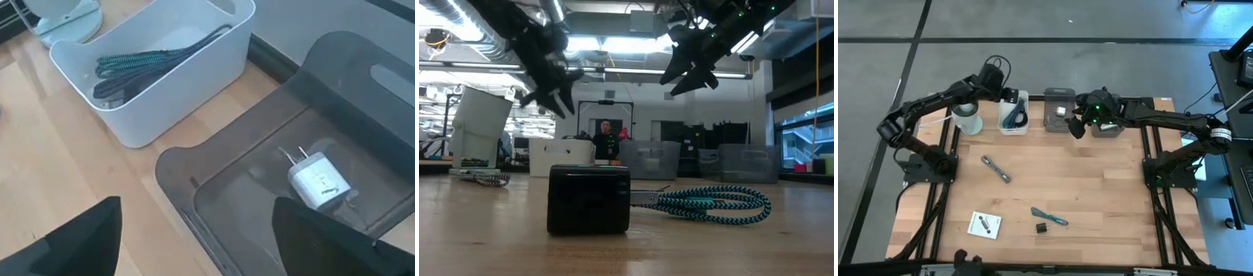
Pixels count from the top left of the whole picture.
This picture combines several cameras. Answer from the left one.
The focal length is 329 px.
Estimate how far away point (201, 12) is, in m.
0.414
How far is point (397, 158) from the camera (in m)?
0.293
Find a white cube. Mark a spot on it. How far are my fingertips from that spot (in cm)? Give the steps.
Where the fingertips would meet: at (197, 218), depth ~ 10.9 cm
White cube: at (317, 179), depth ~ 27.0 cm
Ahead = object depth - fingertip depth = 27.0 - 10.9 = 16.1 cm
Right of the fingertips ~ 11.6 cm
Down from the fingertips ~ -0.4 cm
Distance = sqrt(ahead**2 + right**2 + down**2) = sqrt(16.1**2 + 11.6**2 + (-0.4)**2) = 19.8 cm
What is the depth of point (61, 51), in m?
0.362
